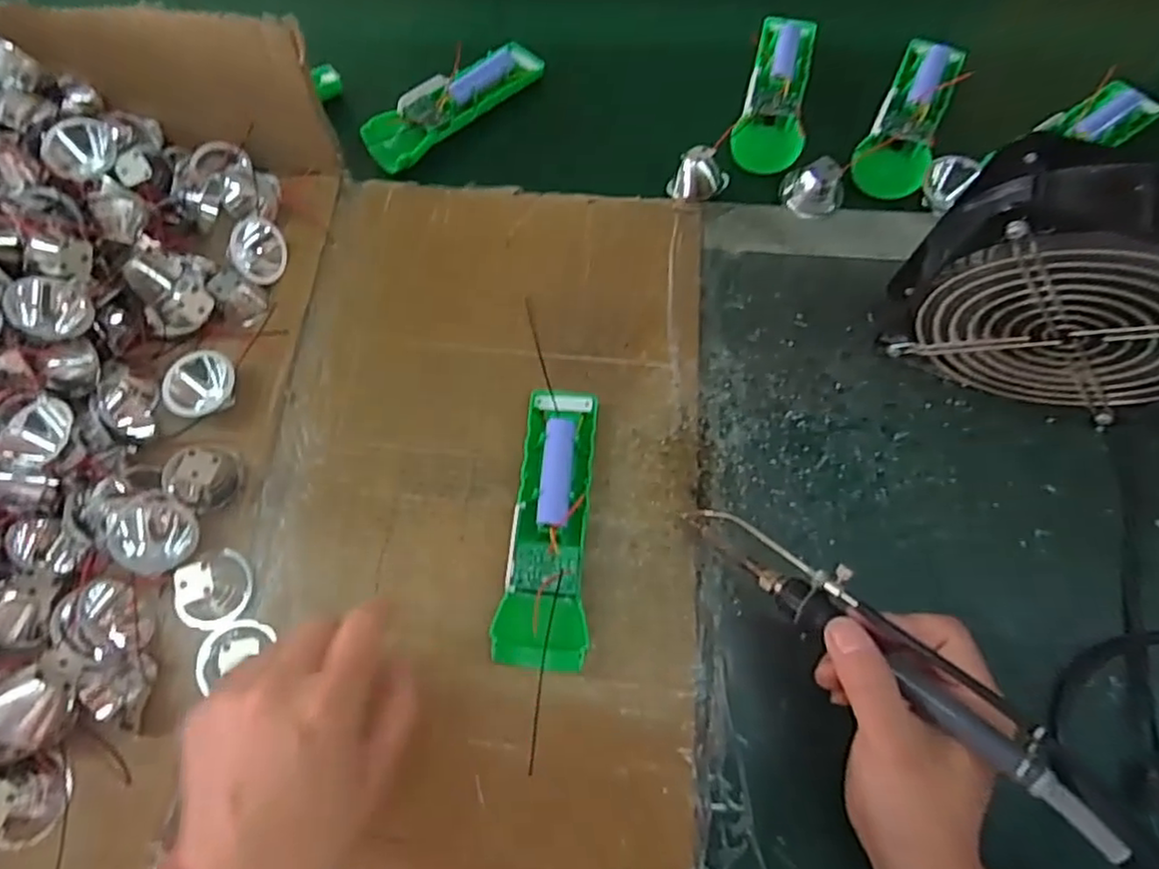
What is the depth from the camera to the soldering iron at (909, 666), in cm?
30.3
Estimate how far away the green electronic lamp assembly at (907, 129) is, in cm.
47.1
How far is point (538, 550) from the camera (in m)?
0.366
